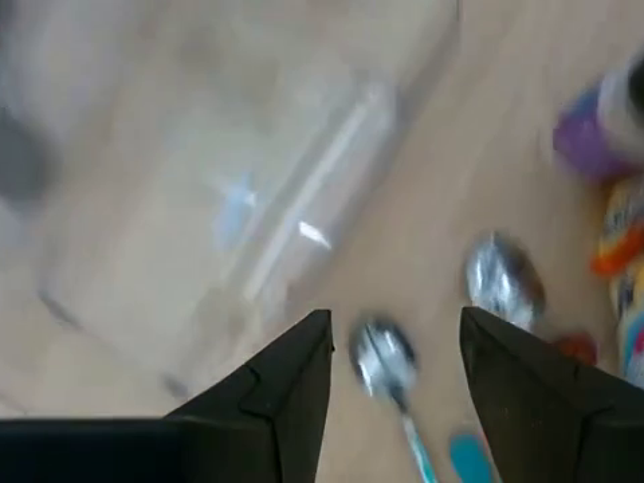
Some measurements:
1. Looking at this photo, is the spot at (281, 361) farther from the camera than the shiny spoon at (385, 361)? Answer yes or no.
No.
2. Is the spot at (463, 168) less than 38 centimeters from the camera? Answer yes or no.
Yes.
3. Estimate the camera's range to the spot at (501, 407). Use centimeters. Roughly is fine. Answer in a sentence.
Seen from the camera, the spot at (501, 407) lies at a depth of 8 centimeters.
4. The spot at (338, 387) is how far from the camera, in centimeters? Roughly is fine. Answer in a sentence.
The spot at (338, 387) has a depth from the camera of 26 centimeters.
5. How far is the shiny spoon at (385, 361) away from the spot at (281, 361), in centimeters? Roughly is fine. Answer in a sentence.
Between the shiny spoon at (385, 361) and the spot at (281, 361), the distance is 19 centimeters.
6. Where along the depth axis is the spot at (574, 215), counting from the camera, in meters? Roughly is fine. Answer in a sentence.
Relative to the camera, the spot at (574, 215) sits at a depth of 0.24 meters.
